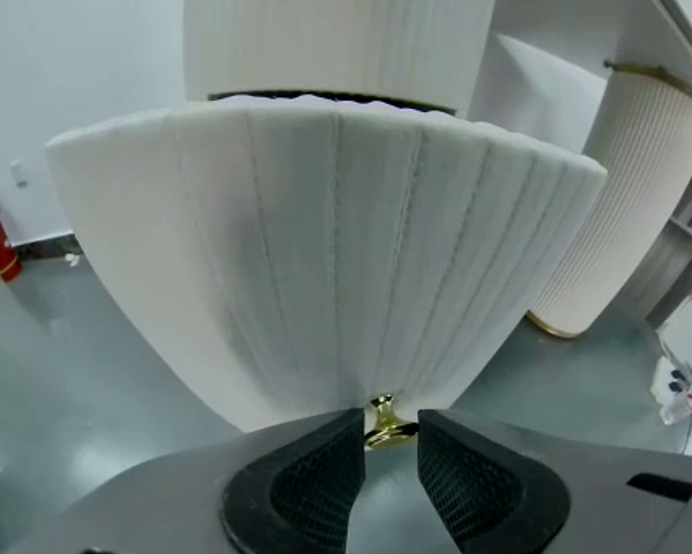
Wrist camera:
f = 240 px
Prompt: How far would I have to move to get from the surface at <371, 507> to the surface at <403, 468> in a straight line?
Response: roughly 9.1 centimeters

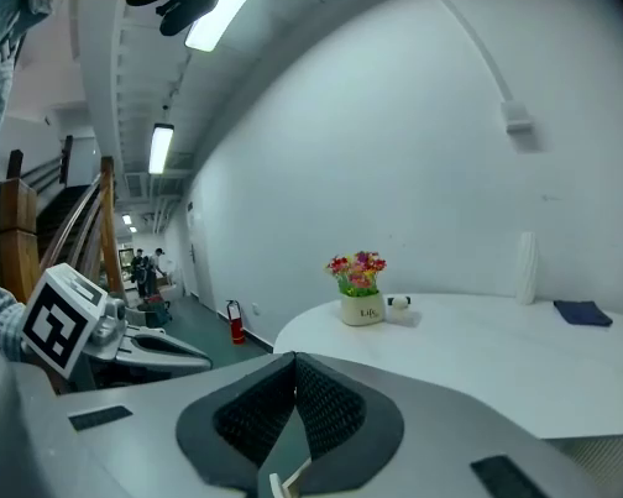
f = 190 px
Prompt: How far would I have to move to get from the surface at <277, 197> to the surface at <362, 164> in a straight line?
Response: roughly 61.6 centimeters

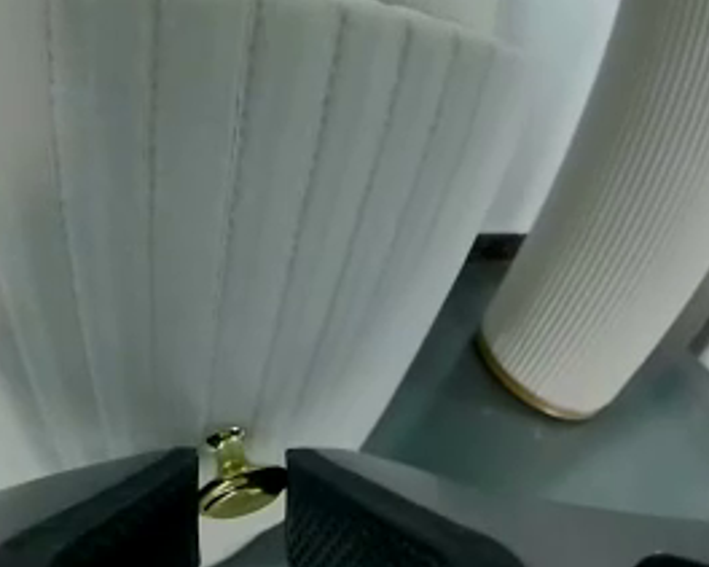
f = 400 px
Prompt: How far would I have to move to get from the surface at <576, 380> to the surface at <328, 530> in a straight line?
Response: roughly 68.6 centimeters

